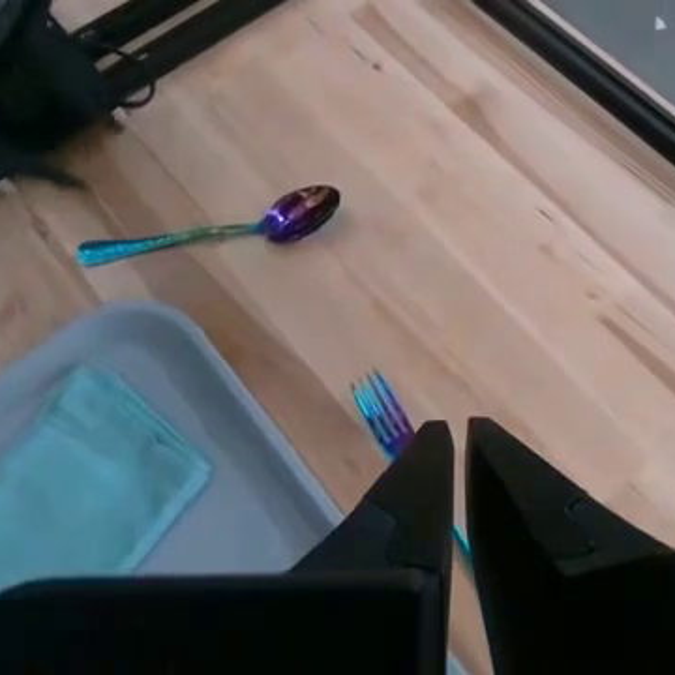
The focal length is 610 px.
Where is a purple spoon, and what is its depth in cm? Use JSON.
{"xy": [302, 209], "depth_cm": 44.0}
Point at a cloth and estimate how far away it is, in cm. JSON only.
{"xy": [81, 495], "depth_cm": 39.0}
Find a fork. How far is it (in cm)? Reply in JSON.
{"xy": [377, 404], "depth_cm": 41.4}
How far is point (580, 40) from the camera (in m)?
0.507
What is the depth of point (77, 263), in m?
0.460
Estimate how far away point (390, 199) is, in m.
0.472
